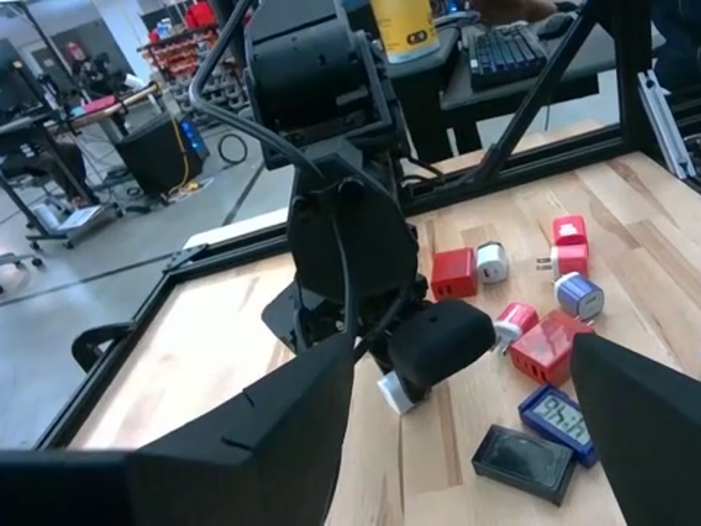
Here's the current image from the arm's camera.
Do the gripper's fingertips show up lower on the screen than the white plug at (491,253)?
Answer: Yes.
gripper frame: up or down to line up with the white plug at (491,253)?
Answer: Go down.
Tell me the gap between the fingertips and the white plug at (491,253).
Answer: I estimate 40.7 cm.
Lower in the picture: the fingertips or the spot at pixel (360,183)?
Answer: The fingertips are lower in the picture.
